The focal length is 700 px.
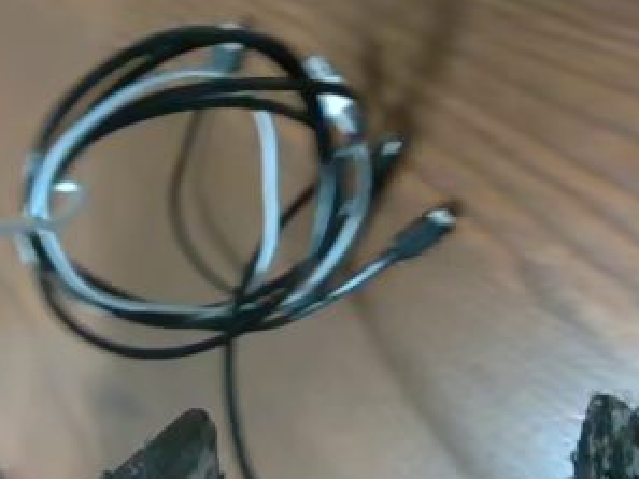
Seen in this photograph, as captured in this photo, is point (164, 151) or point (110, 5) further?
point (110, 5)

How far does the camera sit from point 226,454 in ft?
1.194

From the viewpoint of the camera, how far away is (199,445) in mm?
91

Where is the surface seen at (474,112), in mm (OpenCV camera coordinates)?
(57, -47, 253)

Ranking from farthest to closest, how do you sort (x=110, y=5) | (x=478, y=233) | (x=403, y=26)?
(x=110, y=5)
(x=403, y=26)
(x=478, y=233)

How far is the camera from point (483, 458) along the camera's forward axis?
24.4 cm

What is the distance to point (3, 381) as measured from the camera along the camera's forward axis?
0.631 metres

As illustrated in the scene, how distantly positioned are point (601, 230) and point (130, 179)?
33.0cm

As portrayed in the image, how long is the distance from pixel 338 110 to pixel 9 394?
18.29 inches

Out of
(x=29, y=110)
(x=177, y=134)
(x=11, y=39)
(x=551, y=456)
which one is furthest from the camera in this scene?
(x=11, y=39)

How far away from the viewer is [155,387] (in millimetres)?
425

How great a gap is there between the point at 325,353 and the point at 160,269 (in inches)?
6.17

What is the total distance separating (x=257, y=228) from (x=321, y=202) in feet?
0.248

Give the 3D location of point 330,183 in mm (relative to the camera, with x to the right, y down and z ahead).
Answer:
(5, -23, 282)

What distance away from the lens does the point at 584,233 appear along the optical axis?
21.7cm

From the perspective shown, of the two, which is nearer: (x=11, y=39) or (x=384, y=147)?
(x=384, y=147)

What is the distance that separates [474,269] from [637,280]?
0.061 m

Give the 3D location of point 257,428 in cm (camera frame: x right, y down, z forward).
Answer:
(-2.9, 9.2, 34.6)

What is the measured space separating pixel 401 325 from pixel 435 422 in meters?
0.039

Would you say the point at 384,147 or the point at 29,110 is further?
the point at 29,110

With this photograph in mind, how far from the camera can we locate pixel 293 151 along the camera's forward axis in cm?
33.4

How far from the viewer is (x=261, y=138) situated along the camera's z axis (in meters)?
0.354

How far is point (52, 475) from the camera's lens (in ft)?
1.760
